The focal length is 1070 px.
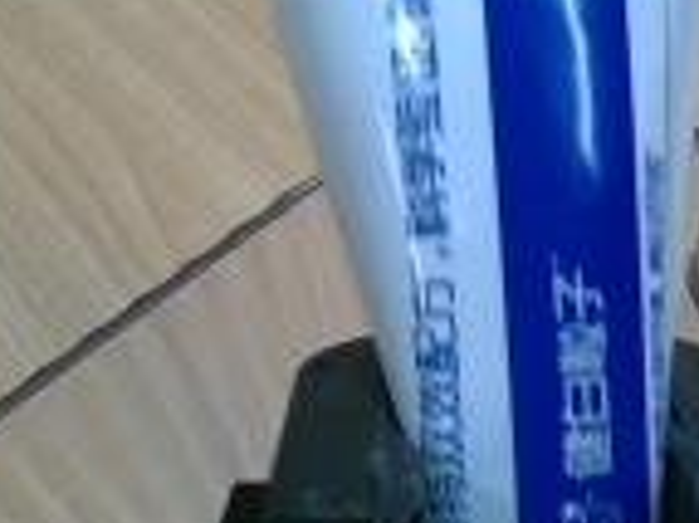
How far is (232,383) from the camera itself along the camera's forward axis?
0.765 ft

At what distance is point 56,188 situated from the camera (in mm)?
275

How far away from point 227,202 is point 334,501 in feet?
0.64

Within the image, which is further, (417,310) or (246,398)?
(246,398)

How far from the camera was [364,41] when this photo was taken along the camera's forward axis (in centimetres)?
8.1

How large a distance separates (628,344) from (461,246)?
1.5cm

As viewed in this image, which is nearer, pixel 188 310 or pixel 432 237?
pixel 432 237

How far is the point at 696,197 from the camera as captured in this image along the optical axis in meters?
0.25

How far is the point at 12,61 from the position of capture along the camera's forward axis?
307 mm

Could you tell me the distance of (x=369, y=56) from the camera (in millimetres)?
81

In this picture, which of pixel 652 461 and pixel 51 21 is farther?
pixel 51 21

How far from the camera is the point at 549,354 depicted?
0.08 meters

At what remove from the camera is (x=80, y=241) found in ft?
0.86

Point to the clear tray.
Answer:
(119, 437)

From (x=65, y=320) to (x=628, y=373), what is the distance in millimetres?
190

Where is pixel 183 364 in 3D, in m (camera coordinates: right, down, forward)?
(-0.036, 0.023, 0.238)

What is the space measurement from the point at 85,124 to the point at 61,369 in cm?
7.6

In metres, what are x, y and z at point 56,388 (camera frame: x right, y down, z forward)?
(-0.064, 0.028, 0.238)
